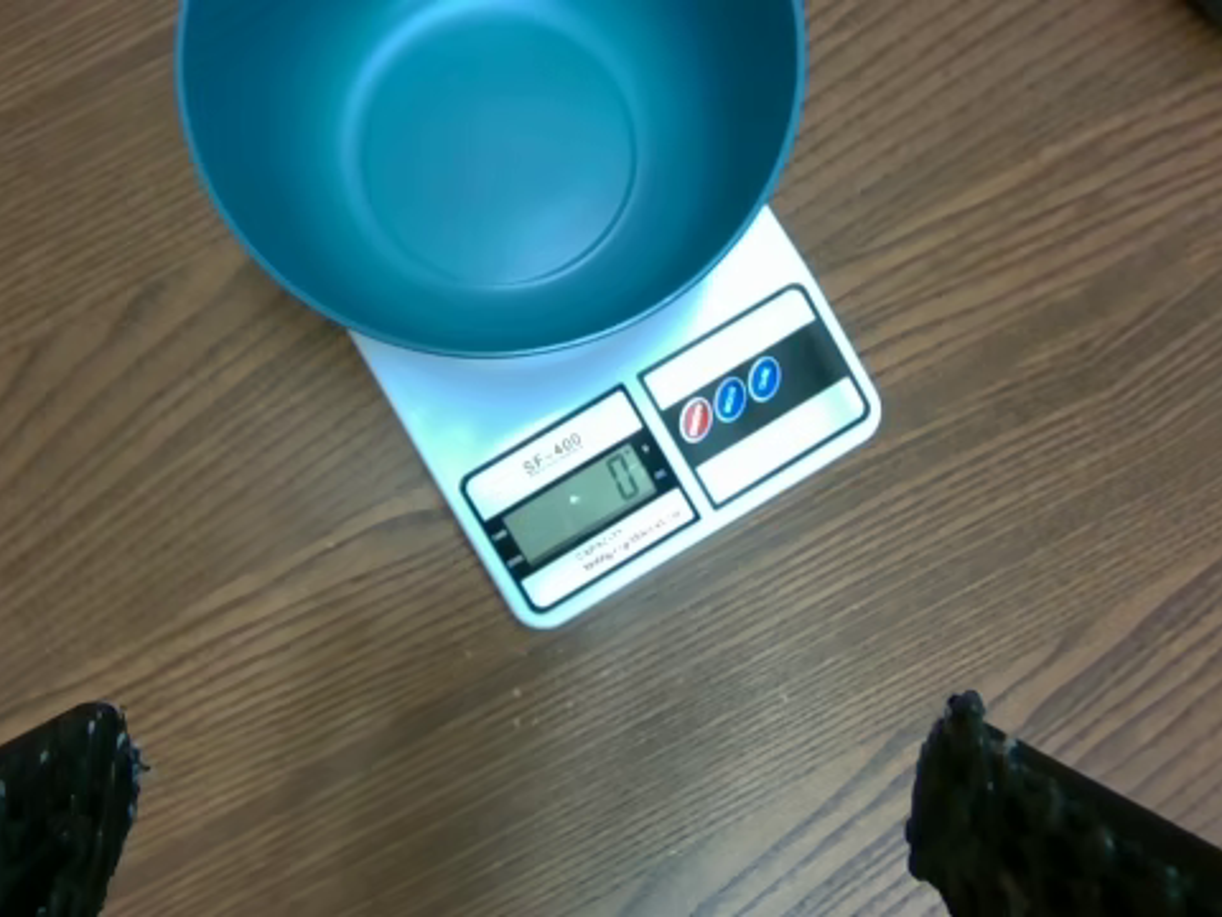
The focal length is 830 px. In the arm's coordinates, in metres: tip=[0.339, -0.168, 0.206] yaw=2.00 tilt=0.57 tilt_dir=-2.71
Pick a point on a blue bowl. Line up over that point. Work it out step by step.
Blue bowl: at (492, 164)
Where the gripper would land: (534, 622)
Gap right in the picture ≈ -0.015 m
Gap up in the picture ≈ 0.154 m
Picture right, in the arm's axes = (cos(yaw), sin(yaw)) = (cos(2.00), sin(2.00)) = (-0.416, 0.909)
Picture up, in the arm's axes = (-sin(yaw), cos(yaw)) = (-0.909, -0.416)
Move = gap right * picture right + gap up * picture up = -0.015 * (-0.416, 0.909) + 0.154 * (-0.909, -0.416) = (-0.134, -0.078) m
New position = tip + move = (0.339, -0.168) + (-0.134, -0.078) = (0.205, -0.246) m
Distance to move = sqrt((-0.134)^2 + (-0.078)^2) = 0.155 m
Already lined up (within 0.02 m)? 0.155 >= 0.02, so no
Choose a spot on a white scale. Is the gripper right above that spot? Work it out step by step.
White scale: at (612, 444)
Where the gripper would land: (534, 622)
Gap right in the picture ≈ 0.027 m
Gap up in the picture ≈ 0.061 m
Picture right, in the arm's axes = (cos(yaw), sin(yaw)) = (cos(2.00), sin(2.00)) = (-0.416, 0.909)
Picture up, in the arm's axes = (-sin(yaw), cos(yaw)) = (-0.909, -0.416)
Move = gap right * picture right + gap up * picture up = 0.027 * (-0.416, 0.909) + 0.061 * (-0.909, -0.416) = (-0.067, -0.001) m
New position = tip + move = (0.339, -0.168) + (-0.067, -0.001) = (0.272, -0.169) m
Distance to move = sqrt((-0.067)^2 + (-0.001)^2) = 0.067 m
Lined up (within 0.02 m)? 0.067 >= 0.02, so no
